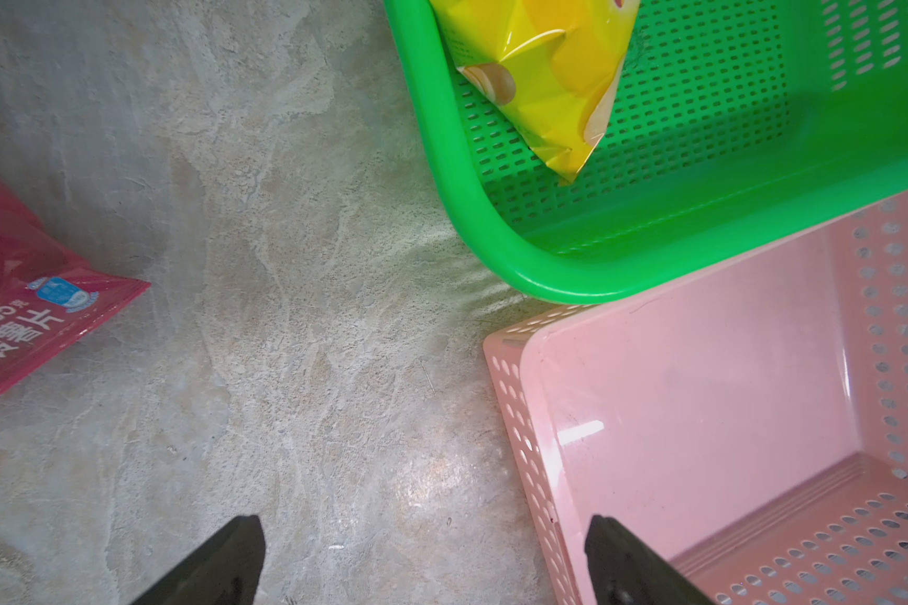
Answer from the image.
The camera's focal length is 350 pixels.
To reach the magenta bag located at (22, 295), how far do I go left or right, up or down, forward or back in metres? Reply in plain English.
Your fingertips get to the magenta bag if you move the hand 0.16 metres left, 0.04 metres up and 0.06 metres forward.

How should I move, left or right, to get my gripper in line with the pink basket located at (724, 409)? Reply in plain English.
The side of the gripper that the pink basket is on is the right.

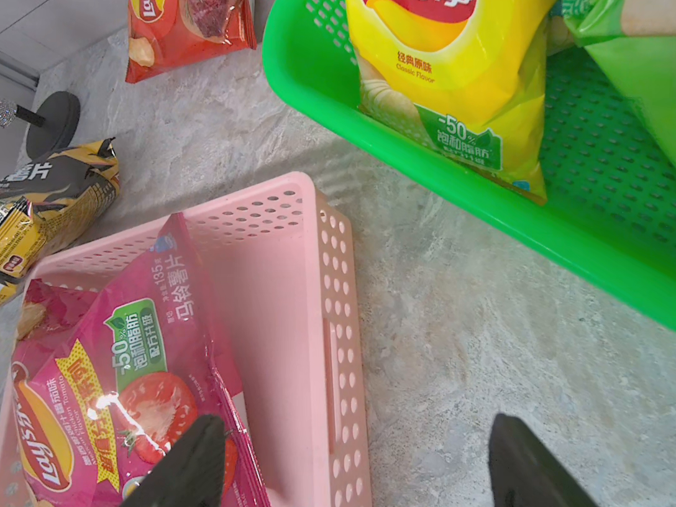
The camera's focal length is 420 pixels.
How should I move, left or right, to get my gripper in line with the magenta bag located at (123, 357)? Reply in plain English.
The side of the gripper that the magenta bag located at (123, 357) is on is the left.

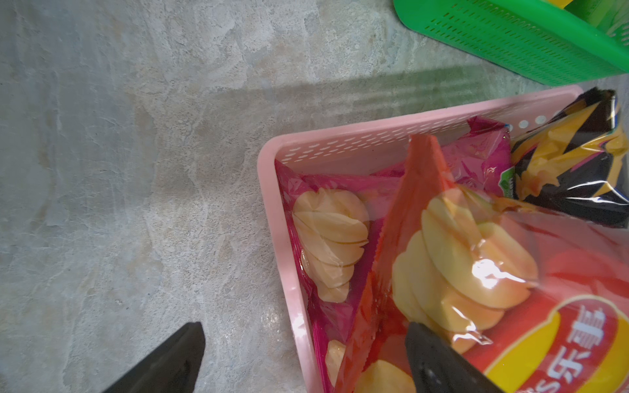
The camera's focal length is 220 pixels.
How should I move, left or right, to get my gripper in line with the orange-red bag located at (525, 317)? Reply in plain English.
The side of the gripper that the orange-red bag located at (525, 317) is on is the right.

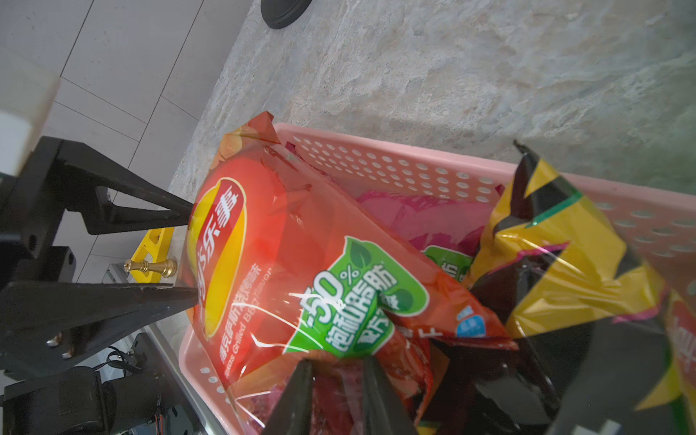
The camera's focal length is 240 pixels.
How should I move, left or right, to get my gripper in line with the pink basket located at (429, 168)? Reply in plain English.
The side of the gripper that the pink basket is on is the right.

